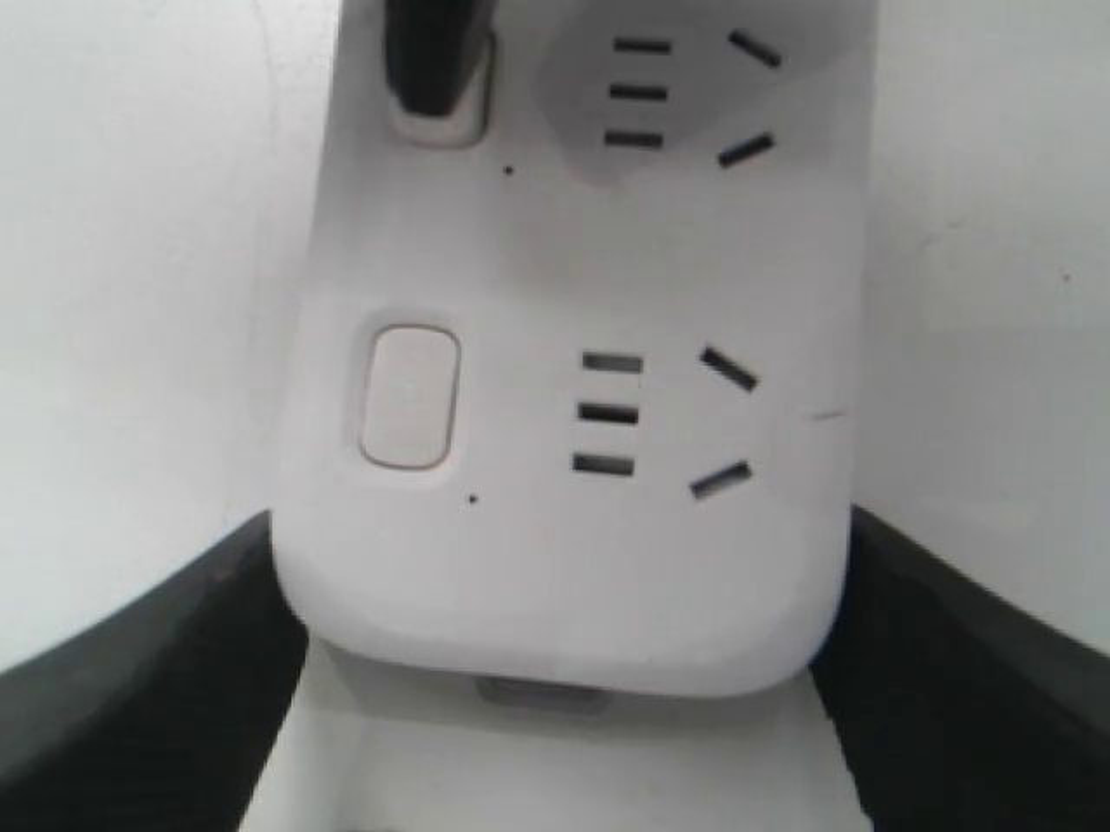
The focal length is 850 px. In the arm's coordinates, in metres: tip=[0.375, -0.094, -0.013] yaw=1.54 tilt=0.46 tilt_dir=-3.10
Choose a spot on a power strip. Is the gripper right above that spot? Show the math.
Power strip: pixel (573, 572)
Spot straight below the gripper: (563, 605)
Offset right in the picture ≈ 0.002 m
Offset up in the picture ≈ 0.007 m
Picture right, in the arm's axes = (cos(yaw), sin(yaw)) = (cos(1.54), sin(1.54)) = (0.031, 1.000)
Picture up, in the arm's axes = (-sin(yaw), cos(yaw)) = (-1.000, 0.031)
Move = offset right × picture right + offset up × picture up = 0.002 × (0.031, 1.000) + 0.007 × (-1.000, 0.031) = (-0.007, 0.002) m
Goal = tip + move = (0.375, -0.094) + (-0.007, 0.002) = (0.368, -0.092) m
Distance to move = √((-0.007)² + 0.002²) = 0.007 m
Lined up (within 0.02 m)? 0.007 < 0.02, so yes
